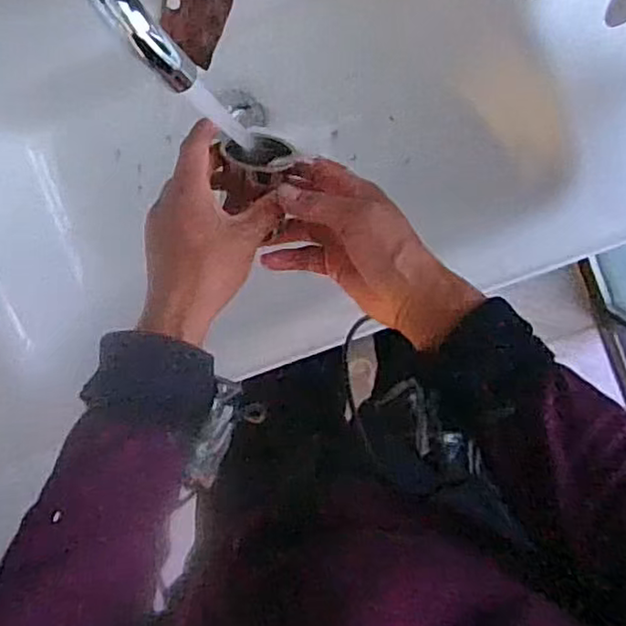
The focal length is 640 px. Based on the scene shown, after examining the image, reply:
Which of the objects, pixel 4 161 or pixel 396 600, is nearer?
pixel 396 600

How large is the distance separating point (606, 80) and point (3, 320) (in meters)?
0.632

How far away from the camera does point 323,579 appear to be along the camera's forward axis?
384mm

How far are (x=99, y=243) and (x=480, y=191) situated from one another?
0.425m

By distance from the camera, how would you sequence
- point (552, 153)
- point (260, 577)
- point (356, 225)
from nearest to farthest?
point (260, 577), point (356, 225), point (552, 153)

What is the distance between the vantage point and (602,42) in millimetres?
536

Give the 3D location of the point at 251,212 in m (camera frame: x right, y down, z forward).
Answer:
(-0.046, -0.077, 0.452)

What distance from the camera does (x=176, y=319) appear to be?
40.3 cm

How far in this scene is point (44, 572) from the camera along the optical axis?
1.151 ft

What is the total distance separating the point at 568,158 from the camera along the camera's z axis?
0.574 metres

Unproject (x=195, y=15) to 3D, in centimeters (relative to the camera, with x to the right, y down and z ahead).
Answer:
(-10.7, -27.3, 53.4)

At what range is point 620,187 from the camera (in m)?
0.573

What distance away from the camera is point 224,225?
0.428 meters

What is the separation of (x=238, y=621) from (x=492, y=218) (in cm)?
43.0

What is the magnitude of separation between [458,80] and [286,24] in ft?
0.626

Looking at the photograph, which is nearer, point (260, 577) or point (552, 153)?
point (260, 577)

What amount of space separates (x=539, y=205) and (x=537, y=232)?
25 mm

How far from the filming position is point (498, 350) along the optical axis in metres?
0.425

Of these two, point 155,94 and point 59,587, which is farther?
point 155,94

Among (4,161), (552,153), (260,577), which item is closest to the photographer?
(260,577)

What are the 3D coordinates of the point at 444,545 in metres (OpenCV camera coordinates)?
(0.073, 0.126, 0.403)

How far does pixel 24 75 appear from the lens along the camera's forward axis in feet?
1.977

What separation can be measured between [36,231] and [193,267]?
344 mm
